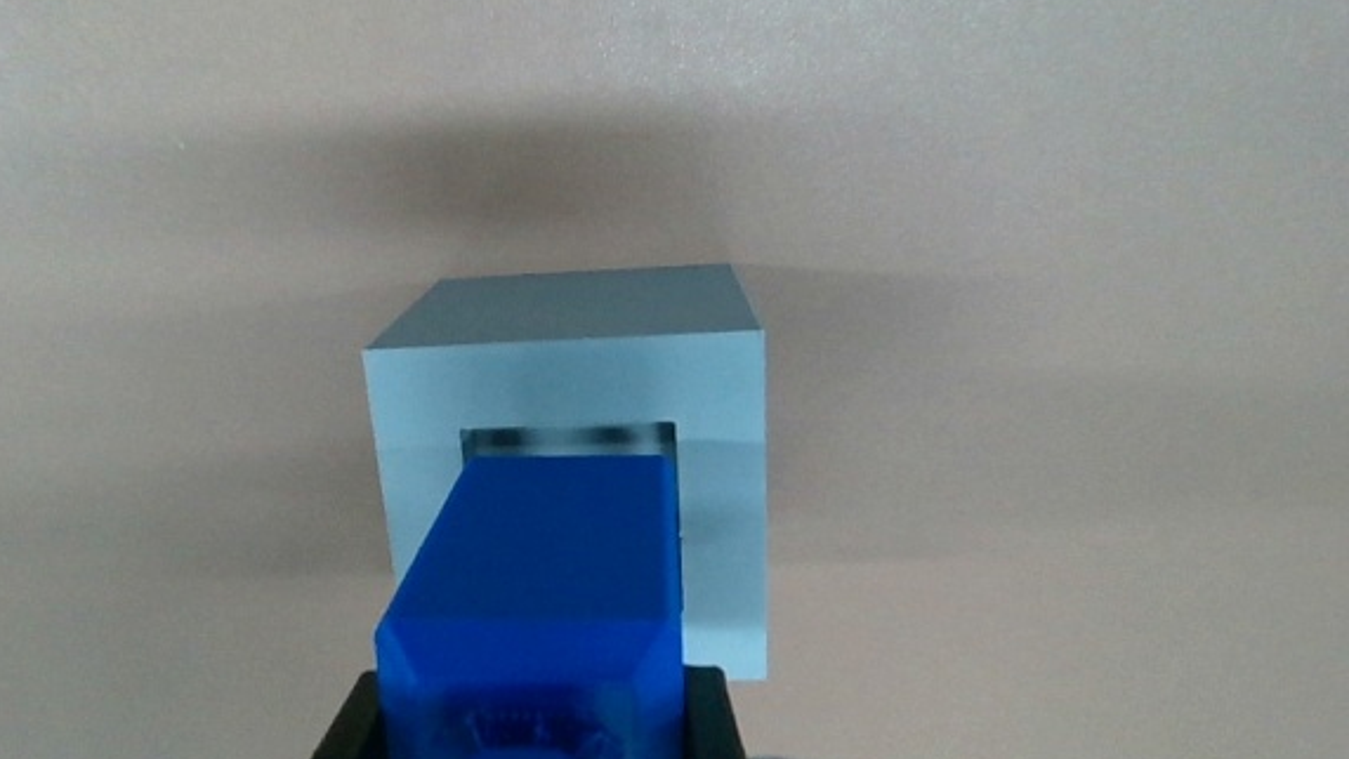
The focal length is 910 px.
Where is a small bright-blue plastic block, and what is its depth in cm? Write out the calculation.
Position in the image: (529, 642)
Opposite edges: (380, 682), (682, 682)
Apparent span = 682 - 380 = 302 px
Real span ≈ 4.4 cm
Depth = focal length · real span / apparent span = 910 · 4.4 / 302 = 13.3 cm
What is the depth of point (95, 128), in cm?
27.1
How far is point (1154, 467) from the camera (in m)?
0.291
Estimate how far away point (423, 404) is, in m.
0.211
